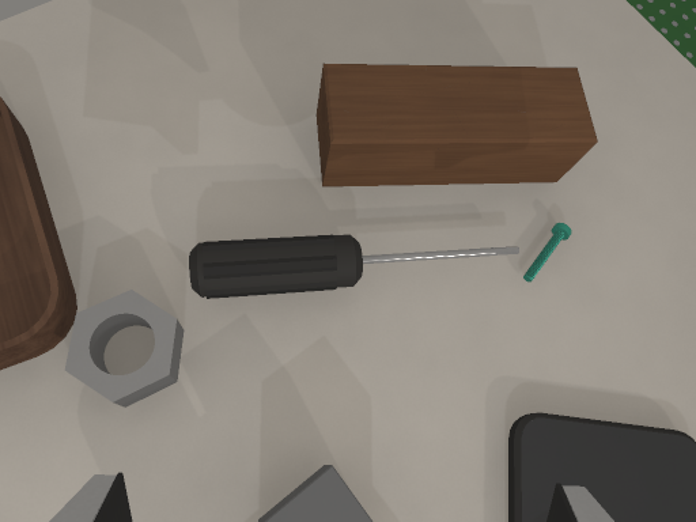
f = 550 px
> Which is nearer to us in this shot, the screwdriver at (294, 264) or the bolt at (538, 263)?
The screwdriver
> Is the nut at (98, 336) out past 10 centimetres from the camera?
Yes
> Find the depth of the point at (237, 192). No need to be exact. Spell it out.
Twenty-two centimetres
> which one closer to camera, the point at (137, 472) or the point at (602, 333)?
The point at (137, 472)
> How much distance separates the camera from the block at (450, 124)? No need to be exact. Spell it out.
Twenty centimetres
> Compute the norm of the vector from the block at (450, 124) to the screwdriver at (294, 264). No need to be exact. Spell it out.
Eight centimetres
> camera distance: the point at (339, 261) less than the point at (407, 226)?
Yes
